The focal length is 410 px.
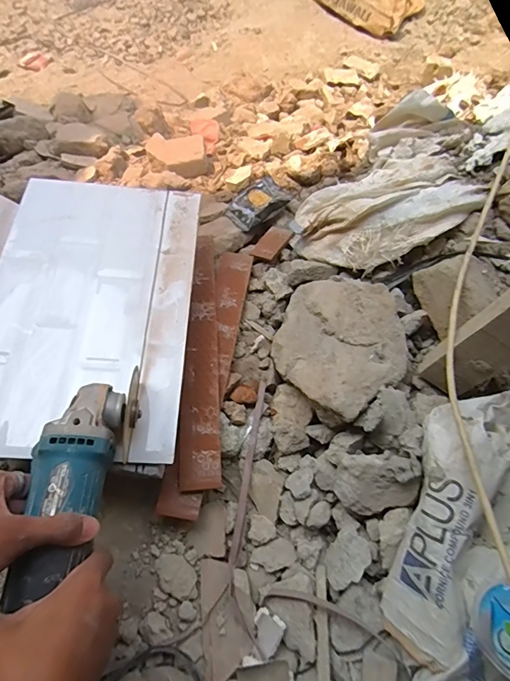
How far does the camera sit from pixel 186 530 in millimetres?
509

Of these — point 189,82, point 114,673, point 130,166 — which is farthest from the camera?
point 189,82

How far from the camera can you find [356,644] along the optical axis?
1.437ft

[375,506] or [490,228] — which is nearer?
[375,506]

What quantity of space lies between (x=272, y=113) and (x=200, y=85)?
0.237 m

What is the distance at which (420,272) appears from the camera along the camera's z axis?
0.567 meters

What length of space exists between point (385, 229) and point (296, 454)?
0.337 metres

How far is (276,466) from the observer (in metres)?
0.538

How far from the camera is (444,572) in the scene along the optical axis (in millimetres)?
385

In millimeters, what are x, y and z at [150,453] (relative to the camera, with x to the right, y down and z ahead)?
(-114, 123, 448)

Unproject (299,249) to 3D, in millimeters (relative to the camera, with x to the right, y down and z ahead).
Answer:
(70, -142, 641)

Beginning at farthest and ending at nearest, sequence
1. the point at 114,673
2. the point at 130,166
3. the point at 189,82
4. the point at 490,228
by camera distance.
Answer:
the point at 189,82 → the point at 130,166 → the point at 490,228 → the point at 114,673

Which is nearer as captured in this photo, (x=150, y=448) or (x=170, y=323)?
(x=150, y=448)

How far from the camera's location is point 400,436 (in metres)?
0.463

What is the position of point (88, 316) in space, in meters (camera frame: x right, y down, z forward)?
(-0.208, -0.030, 0.512)

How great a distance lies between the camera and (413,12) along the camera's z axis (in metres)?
1.402

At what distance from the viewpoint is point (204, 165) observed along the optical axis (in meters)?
0.850

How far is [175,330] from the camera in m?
0.514

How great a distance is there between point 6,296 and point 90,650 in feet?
1.312

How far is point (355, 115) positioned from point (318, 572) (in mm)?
1011

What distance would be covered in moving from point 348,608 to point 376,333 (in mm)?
313

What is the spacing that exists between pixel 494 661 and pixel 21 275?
62.8 centimetres

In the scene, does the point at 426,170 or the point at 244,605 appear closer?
the point at 244,605
